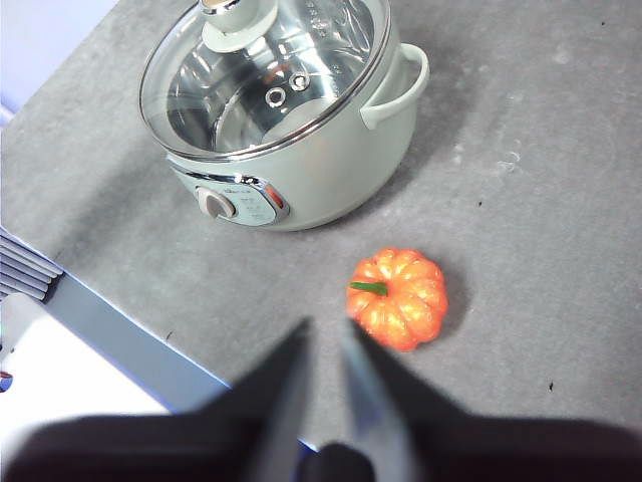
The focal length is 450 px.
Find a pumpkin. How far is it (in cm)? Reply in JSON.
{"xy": [398, 297], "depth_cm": 34.1}
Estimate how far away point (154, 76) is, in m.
0.456
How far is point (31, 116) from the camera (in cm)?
74.4
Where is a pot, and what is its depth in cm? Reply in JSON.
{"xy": [321, 181], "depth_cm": 38.2}
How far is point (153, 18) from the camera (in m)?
0.762
